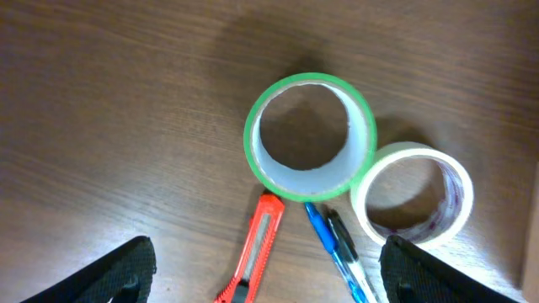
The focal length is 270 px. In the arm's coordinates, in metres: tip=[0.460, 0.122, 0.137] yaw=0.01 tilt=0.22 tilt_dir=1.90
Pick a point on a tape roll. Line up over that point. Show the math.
Tape roll: at (312, 185)
Where the gripper would land: (281, 149)
Error right in the picture ~ 0.026 m
Error up in the picture ~ -0.020 m
Picture right, in the arm's axes = (cos(yaw), sin(yaw)) = (cos(0.01), sin(0.01)) = (1.000, 0.010)
Picture up, in the arm's axes = (-sin(yaw), cos(yaw)) = (-0.010, 1.000)
Move = error right * picture right + error up * picture up = 0.026 * (1.000, 0.010) + (-0.020) * (-0.010, 1.000) = (0.026, -0.020) m
Goal = tip + move = (0.460, 0.122) + (0.026, -0.020) = (0.486, 0.102) m
Distance to move = sqrt(0.026**2 + (-0.020)**2) = 0.033 m
Lined up already (within 0.02 m)? 0.033 >= 0.02, so no
